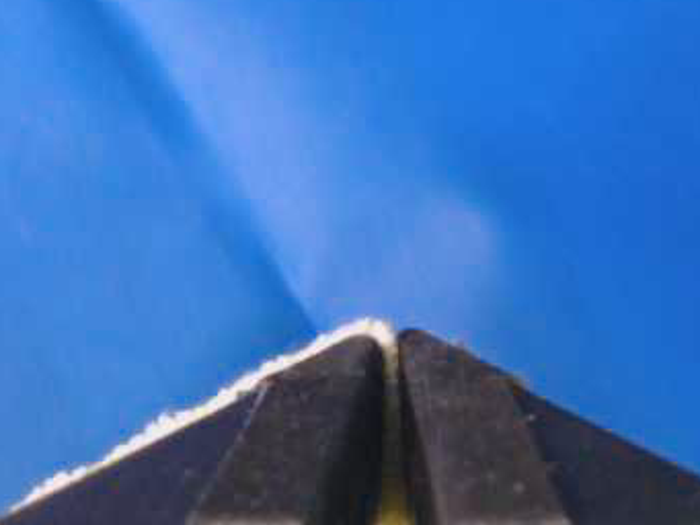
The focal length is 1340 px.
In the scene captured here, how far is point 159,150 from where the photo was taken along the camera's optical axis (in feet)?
1.00

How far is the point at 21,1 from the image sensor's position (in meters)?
0.33

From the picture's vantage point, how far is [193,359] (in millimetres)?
285

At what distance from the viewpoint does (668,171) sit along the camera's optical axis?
28.8cm

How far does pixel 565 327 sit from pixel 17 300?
0.392 ft

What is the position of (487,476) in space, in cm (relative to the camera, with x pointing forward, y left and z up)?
(9.6, -1.0, -1.6)

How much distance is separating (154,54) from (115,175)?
0.03m

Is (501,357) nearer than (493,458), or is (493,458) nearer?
(493,458)

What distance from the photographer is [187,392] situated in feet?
0.93

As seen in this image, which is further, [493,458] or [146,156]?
[146,156]

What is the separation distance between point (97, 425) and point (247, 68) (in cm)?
8.9

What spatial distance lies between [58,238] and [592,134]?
0.396 feet

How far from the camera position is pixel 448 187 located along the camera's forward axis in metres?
0.29

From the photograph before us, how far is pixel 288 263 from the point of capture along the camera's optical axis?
0.29 metres

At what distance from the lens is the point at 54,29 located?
12.70 inches

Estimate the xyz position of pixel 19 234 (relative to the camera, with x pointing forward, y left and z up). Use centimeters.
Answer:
(30.3, 7.4, 0.6)

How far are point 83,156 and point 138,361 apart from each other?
0.05 meters

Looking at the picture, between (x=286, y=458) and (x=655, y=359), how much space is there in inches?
7.17

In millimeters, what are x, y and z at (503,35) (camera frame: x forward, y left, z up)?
(306, -35, 52)

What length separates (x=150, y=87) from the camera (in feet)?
1.03

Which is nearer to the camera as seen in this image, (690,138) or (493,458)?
(493,458)
